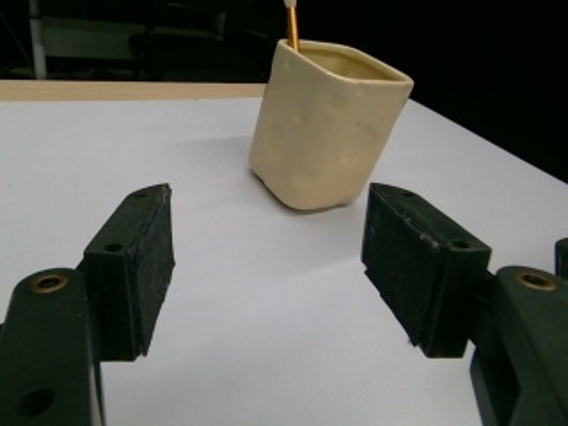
What's the grasp width for the cream square ceramic cup in millimeters? Use a full sentence.

To fit around the cream square ceramic cup, the fingers should spread 97 millimeters.

What does the cream square ceramic cup measure lengthwise in millimeters? Use a full sentence.

The physical length of the cream square ceramic cup comes to roughly 137 millimeters.

Tell me the distance from the viewpoint to the gold-handled makeup brush. Report lengths in millimeters. Use a full sentence.

The camera is separated from the gold-handled makeup brush by 280 millimeters.

